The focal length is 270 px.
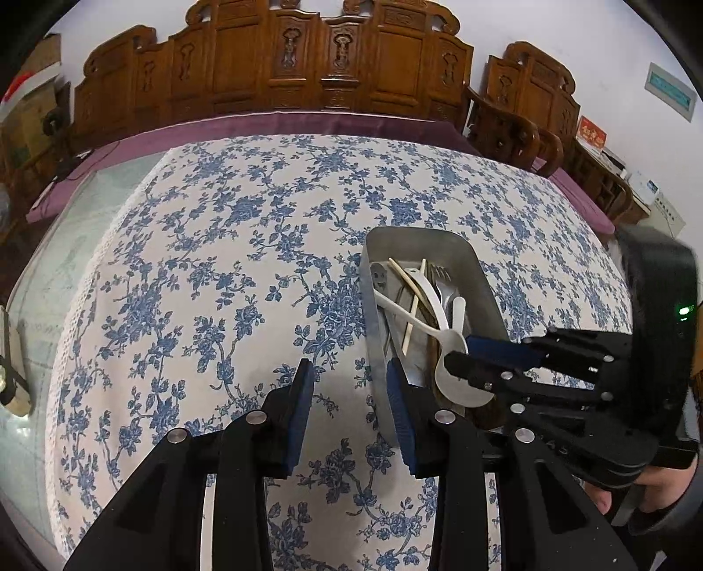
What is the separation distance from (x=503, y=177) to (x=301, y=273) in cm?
55.9

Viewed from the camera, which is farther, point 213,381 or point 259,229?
point 259,229

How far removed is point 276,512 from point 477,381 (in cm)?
18.1

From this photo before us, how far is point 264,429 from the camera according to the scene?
0.250 feet

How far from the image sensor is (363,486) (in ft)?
0.591

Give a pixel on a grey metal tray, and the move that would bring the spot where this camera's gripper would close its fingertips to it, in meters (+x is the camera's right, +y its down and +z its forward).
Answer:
(479, 272), offset (0.135, -0.062, 0.129)

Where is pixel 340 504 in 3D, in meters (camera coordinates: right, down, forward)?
(-0.009, 0.163, 0.169)

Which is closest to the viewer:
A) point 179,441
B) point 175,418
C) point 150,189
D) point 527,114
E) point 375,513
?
point 179,441

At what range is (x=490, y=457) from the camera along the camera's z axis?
64 millimetres

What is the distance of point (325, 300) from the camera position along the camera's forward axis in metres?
0.277

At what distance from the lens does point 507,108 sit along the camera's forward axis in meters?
0.951

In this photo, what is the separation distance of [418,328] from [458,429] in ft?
0.587

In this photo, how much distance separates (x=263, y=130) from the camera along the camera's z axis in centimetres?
76.5

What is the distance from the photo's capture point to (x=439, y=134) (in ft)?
2.991

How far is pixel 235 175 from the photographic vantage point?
1.300ft

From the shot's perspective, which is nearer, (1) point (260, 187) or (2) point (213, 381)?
(2) point (213, 381)

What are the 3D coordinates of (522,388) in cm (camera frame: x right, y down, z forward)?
(8.9, 4.7, 11.5)

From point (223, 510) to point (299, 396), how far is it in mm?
56

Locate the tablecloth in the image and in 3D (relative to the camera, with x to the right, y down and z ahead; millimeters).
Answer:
(229, 272), at (-138, -29, 282)
